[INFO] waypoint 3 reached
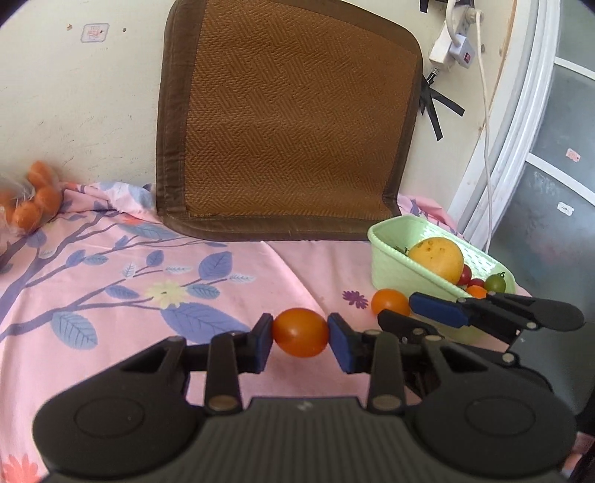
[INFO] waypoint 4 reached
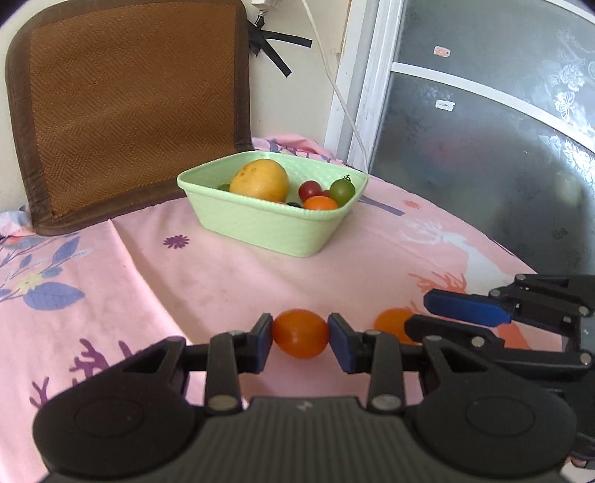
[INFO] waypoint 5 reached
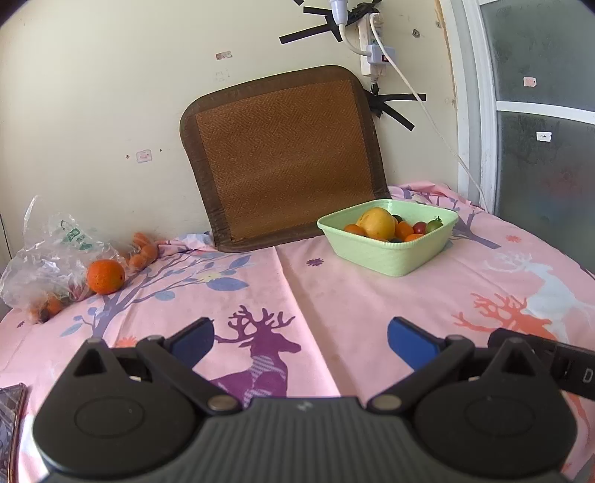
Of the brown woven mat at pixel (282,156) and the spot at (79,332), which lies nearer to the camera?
spot at (79,332)

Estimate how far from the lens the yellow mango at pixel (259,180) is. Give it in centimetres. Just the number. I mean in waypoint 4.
25.6

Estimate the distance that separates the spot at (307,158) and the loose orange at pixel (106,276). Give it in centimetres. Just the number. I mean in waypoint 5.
44.4

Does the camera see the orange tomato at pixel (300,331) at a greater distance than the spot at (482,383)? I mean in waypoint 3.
Yes.

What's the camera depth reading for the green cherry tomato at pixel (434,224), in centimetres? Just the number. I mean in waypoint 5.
35.7

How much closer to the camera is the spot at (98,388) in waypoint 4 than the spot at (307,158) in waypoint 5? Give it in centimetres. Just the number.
48.7

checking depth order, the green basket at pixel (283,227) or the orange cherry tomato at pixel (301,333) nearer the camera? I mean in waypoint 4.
orange cherry tomato

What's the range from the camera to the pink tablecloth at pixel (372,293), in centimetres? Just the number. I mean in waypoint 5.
31.7

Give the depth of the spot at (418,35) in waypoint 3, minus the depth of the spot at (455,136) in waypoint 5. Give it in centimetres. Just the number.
-28.4

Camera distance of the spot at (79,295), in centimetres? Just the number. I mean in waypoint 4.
16.4

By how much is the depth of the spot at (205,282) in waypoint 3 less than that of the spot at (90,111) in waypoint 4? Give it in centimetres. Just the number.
3.7

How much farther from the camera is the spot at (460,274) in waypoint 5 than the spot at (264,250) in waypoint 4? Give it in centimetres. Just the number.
7.0

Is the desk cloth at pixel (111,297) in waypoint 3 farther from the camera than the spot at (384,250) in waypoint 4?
No.

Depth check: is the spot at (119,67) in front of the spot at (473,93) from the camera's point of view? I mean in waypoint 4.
Yes.

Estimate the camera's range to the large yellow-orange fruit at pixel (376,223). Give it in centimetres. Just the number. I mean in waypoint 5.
37.6

